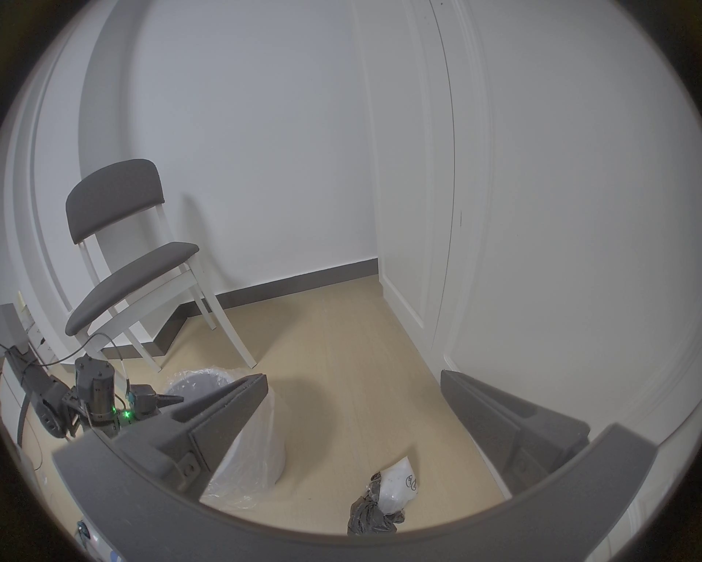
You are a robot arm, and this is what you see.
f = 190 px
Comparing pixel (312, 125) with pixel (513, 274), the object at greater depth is pixel (312, 125).
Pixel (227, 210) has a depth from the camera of 27.0 inches.
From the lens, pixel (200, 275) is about 15.7 inches away.
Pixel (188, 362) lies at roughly 23.3 inches from the camera.
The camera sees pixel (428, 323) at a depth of 17.2 inches.
